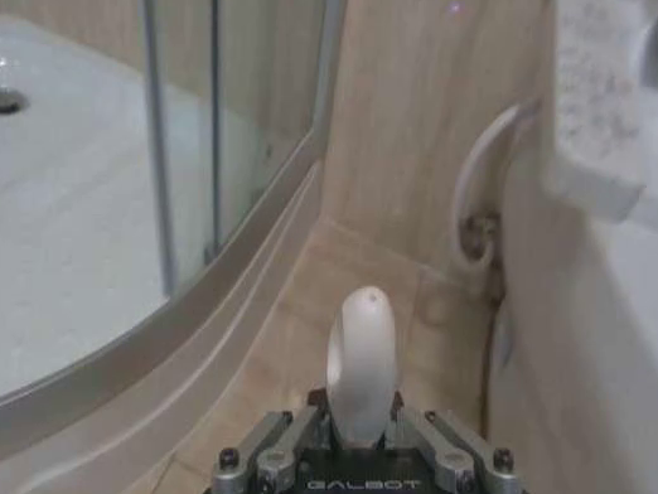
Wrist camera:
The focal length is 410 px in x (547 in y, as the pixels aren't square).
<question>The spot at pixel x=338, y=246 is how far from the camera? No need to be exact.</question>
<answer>952 millimetres.</answer>
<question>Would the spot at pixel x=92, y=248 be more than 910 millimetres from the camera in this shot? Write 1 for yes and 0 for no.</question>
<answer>0</answer>
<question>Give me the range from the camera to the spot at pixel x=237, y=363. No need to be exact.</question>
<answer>660 millimetres.</answer>
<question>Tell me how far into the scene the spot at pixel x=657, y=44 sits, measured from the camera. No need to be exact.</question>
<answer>383 millimetres.</answer>
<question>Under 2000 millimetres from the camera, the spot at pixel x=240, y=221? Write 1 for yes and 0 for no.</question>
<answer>1</answer>
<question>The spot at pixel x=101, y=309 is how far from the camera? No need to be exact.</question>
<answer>627 millimetres.</answer>
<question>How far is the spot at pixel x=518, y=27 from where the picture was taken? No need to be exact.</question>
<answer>689 millimetres.</answer>
